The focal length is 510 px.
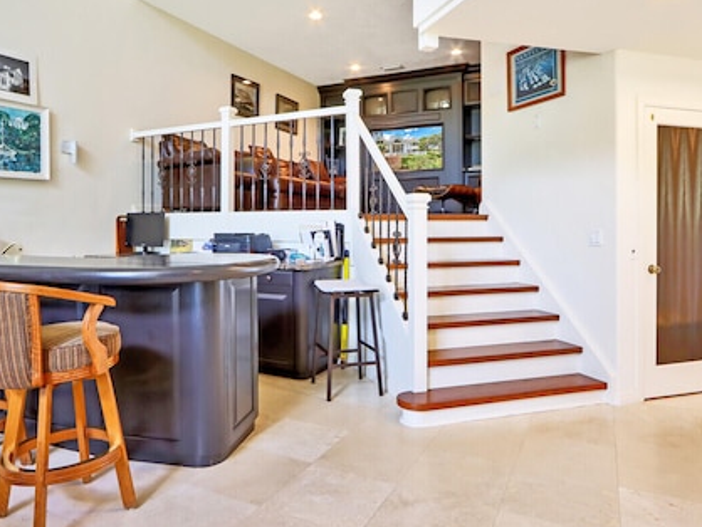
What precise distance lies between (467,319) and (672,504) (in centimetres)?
168

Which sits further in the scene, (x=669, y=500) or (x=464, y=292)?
(x=464, y=292)

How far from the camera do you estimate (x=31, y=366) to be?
180 centimetres

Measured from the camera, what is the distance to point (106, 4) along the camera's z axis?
4.81m

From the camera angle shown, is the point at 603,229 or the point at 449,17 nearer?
the point at 449,17

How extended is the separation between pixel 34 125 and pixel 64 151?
0.37 meters

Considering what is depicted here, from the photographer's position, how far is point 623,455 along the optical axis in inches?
111

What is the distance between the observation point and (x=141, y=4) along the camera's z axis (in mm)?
5205

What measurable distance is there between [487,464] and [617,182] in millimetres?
2064

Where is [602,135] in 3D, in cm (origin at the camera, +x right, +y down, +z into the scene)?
(173, -90, 355)

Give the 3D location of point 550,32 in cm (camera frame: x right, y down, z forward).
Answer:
(124, -144, 311)

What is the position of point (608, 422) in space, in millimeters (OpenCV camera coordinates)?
(1547, 938, 3290)

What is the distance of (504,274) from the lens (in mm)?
4387

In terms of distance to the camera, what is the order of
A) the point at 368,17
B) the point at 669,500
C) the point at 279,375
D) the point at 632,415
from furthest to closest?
the point at 368,17 → the point at 279,375 → the point at 632,415 → the point at 669,500

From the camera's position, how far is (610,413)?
11.3 ft

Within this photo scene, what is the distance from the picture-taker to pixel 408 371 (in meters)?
3.46

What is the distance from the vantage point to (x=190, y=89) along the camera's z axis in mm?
5960

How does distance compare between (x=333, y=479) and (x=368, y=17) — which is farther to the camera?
(x=368, y=17)

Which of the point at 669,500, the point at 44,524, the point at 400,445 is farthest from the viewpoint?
the point at 400,445

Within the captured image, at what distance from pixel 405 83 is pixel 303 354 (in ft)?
17.4

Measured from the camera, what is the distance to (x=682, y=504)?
7.66 feet

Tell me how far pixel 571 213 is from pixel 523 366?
119 cm

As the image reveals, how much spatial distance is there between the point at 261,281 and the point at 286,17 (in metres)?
3.46
